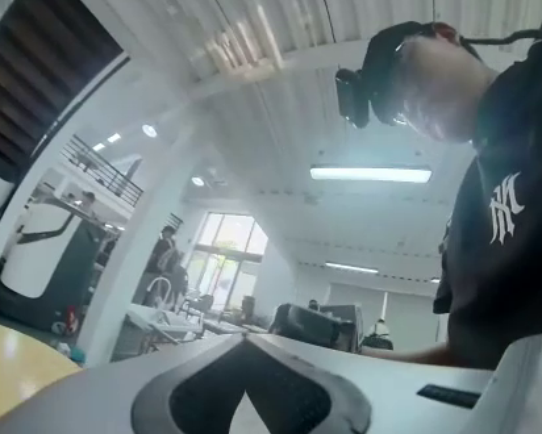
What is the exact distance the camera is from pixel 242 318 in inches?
198.25

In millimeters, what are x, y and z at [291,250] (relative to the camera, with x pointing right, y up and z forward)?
(564, -910, 5380)

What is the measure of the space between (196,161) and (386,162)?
2018mm

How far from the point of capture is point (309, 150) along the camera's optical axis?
224.7 cm

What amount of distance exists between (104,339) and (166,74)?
2.256 m

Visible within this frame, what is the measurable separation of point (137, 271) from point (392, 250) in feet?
14.352

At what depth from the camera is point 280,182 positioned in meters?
2.910

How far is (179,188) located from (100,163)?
6534 mm

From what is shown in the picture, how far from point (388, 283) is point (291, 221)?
3781 mm

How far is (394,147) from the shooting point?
1.861 m

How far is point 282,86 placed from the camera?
1.637 meters

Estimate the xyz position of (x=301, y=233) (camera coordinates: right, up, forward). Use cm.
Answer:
(66.4, -34.7, 424.4)

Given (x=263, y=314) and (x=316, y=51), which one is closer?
(x=316, y=51)

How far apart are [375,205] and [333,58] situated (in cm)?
213.0

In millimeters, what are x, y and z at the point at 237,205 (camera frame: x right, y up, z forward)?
(-1297, 446, 7655)

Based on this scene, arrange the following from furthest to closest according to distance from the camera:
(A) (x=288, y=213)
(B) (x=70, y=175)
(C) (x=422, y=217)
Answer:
(B) (x=70, y=175) → (A) (x=288, y=213) → (C) (x=422, y=217)

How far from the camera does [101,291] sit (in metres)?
1.127

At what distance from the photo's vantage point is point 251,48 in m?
1.366

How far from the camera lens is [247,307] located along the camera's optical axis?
204.22 inches

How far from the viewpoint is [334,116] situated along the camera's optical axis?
177.8cm

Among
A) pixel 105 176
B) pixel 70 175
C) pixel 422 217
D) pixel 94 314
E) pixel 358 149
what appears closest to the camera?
pixel 94 314

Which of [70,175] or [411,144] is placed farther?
[70,175]
